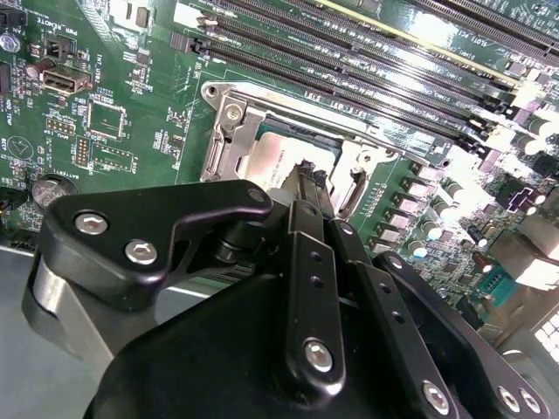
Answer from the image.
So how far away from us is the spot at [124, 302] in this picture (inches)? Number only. 2.7
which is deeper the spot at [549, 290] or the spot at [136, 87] spot at [549, 290]
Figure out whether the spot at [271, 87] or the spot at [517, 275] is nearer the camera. spot at [271, 87]
